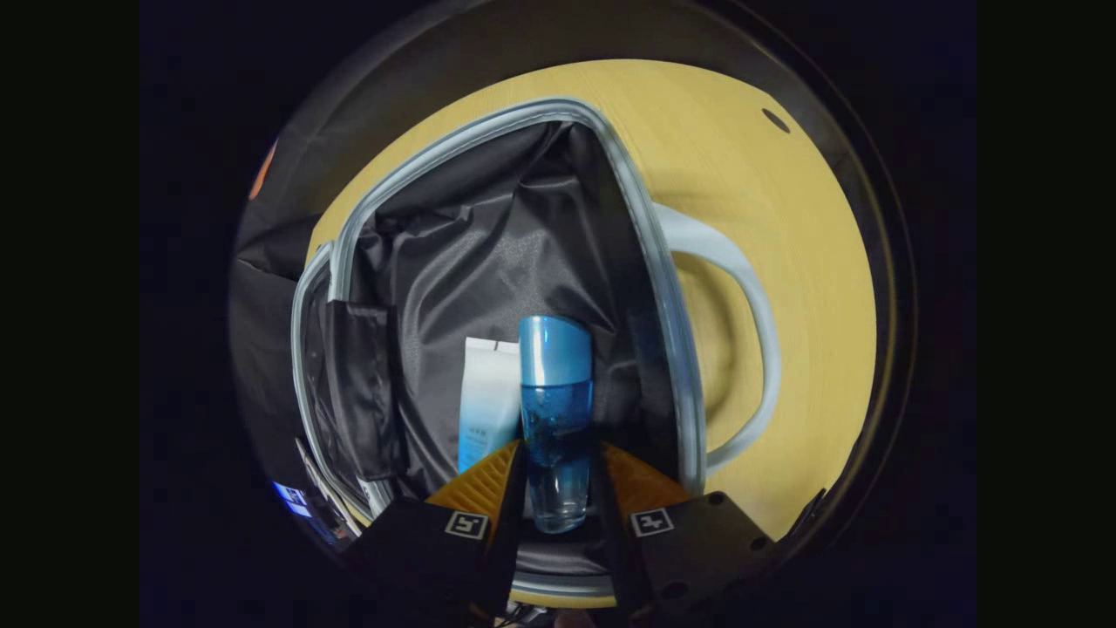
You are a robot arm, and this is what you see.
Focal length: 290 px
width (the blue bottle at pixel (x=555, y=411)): 3.5cm
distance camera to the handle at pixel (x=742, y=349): 20.9cm
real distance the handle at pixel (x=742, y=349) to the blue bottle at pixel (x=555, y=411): 18.3cm
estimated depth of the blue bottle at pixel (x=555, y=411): 13.0cm
